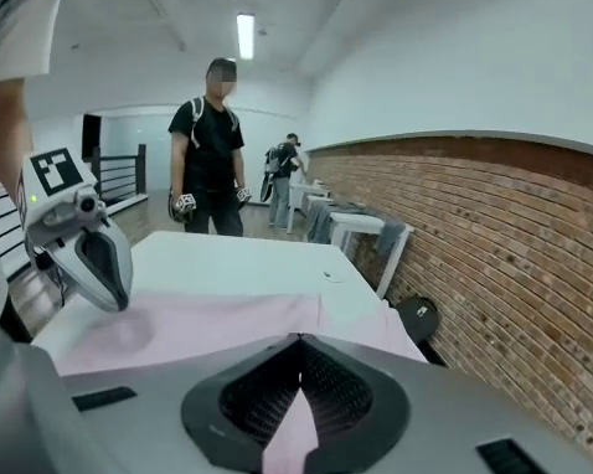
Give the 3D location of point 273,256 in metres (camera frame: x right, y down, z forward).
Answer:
(-0.065, 0.054, 0.522)

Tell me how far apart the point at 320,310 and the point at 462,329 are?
114.6cm

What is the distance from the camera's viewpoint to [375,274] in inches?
66.74

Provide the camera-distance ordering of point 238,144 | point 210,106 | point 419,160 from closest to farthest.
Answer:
point 210,106 → point 238,144 → point 419,160

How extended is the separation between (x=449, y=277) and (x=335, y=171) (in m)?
2.155

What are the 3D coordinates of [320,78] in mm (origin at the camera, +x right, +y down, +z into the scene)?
(459, -3131, 3077)

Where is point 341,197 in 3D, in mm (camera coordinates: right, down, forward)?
(606, -528, 2451)

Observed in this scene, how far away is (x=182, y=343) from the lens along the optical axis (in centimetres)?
22.0

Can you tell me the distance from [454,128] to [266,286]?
1.353m

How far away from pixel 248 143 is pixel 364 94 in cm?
272.3

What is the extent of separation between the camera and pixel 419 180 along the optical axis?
125.4 cm

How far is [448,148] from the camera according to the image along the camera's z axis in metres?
0.995

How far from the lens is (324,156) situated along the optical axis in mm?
3154

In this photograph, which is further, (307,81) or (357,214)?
(307,81)

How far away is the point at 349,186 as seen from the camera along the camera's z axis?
2.284 meters

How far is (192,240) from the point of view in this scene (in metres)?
0.541

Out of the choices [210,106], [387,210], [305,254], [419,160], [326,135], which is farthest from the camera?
[326,135]

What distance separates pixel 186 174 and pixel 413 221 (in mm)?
1569

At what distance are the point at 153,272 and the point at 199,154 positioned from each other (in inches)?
30.57

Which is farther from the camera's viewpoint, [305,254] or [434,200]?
[434,200]

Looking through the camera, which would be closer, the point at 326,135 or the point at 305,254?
the point at 305,254

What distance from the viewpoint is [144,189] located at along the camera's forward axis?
139.43 inches

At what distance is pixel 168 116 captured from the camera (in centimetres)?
317.0
